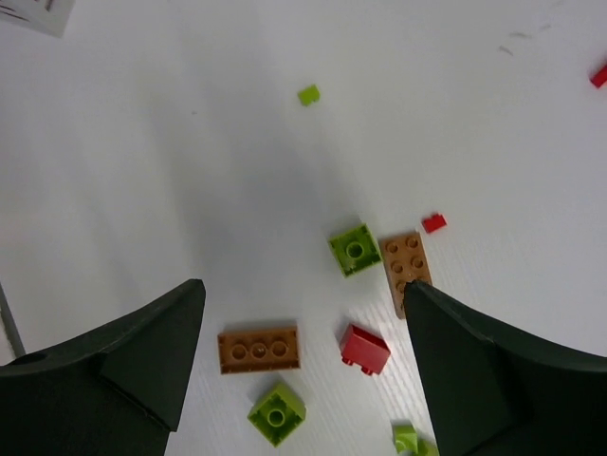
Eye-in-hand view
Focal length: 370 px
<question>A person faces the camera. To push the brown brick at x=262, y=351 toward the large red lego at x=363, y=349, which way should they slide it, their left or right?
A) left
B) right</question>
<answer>A</answer>
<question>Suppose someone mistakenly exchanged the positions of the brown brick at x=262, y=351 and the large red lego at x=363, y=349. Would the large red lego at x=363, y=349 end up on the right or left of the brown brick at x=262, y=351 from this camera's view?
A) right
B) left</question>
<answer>B</answer>
